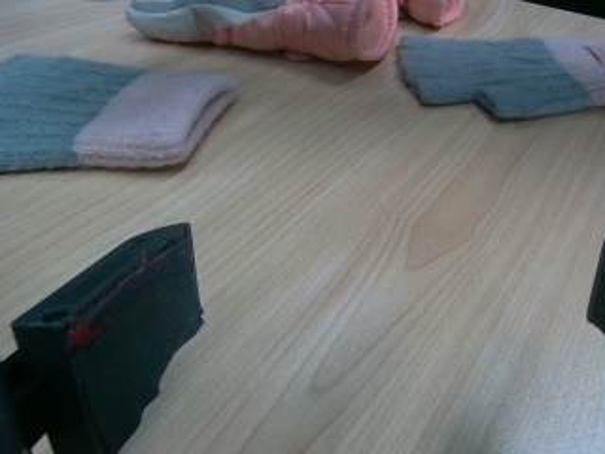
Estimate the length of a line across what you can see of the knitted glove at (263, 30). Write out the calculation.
Real span ≈ 18.1 cm
Edges: (140, 30), (394, 30)
Span in the image = 394 − 140 = 254 px
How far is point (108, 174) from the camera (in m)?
0.191
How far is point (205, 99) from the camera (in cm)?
21.0
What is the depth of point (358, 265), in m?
0.159
